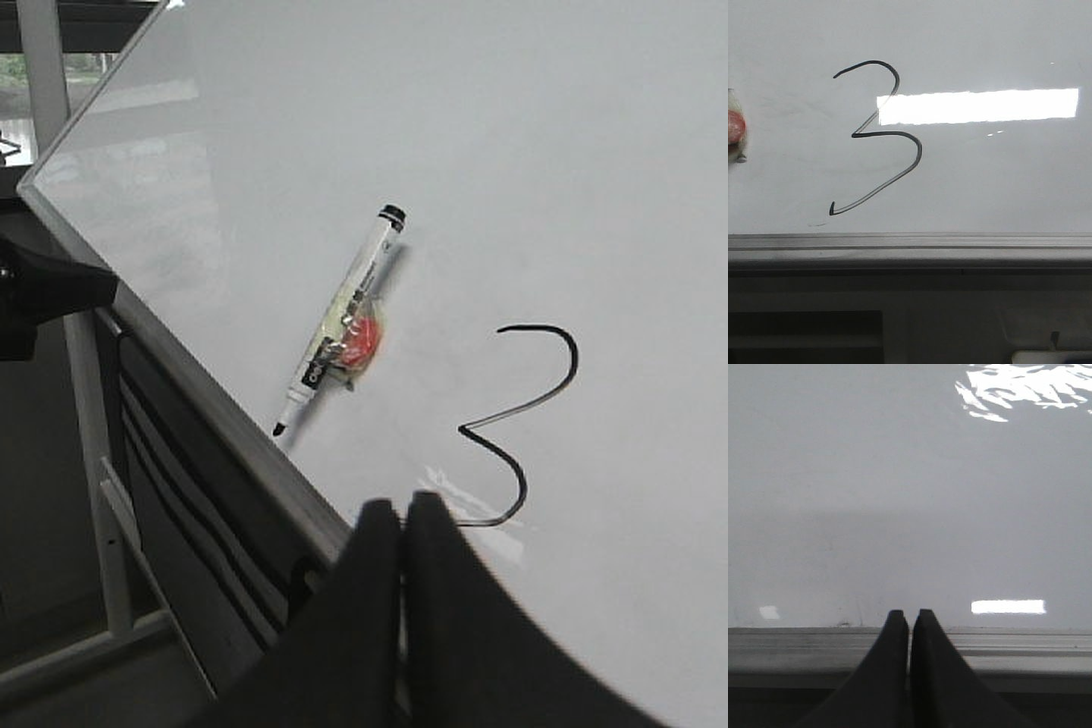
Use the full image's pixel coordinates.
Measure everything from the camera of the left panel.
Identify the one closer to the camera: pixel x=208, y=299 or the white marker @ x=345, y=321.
the white marker @ x=345, y=321

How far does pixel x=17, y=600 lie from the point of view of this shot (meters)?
1.268 m

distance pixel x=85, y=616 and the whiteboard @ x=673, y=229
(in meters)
1.308 m

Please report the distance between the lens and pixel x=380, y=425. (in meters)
0.380 m

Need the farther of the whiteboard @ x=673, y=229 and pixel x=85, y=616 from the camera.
pixel x=85, y=616

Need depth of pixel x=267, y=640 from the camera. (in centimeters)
49.2 cm

